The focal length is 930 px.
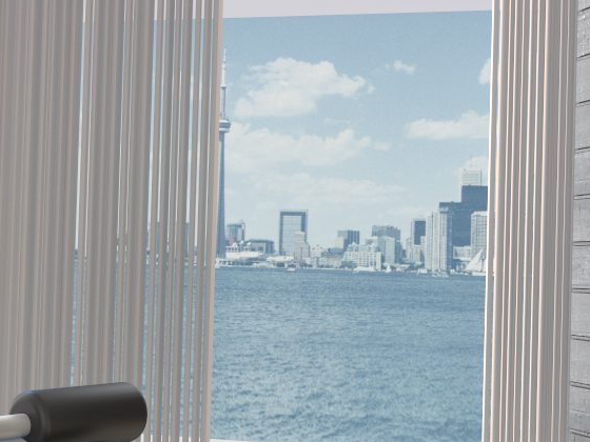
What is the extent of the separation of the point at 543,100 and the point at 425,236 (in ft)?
94.2

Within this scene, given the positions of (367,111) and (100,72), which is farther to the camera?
(367,111)

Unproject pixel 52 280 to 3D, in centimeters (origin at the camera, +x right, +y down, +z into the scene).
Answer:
(-68, 17, 255)

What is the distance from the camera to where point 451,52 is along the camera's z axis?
31919mm

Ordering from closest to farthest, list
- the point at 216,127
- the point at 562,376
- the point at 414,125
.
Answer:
the point at 216,127 < the point at 562,376 < the point at 414,125

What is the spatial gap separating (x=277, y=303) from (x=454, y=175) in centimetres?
728

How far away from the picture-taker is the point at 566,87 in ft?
10.5

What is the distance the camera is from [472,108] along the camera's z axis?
31702 millimetres

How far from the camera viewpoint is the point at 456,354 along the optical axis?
31.3m

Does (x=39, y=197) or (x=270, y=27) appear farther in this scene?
(x=270, y=27)

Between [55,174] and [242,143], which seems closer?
[55,174]

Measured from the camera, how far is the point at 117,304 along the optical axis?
8.46 ft

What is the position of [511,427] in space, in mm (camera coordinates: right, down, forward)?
(693, 667, 3074)

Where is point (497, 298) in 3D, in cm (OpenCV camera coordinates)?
(65, 25, 308)

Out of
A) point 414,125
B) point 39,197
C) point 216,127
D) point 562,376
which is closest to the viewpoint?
point 39,197

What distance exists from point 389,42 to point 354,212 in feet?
19.1

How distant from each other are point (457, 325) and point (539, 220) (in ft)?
94.4

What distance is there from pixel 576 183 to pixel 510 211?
49 cm

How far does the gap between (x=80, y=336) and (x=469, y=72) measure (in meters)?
30.4

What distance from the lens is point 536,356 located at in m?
3.12

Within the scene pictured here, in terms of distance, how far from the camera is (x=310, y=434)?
31.7 metres

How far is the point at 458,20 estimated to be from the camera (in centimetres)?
3194

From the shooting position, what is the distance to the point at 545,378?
3129mm
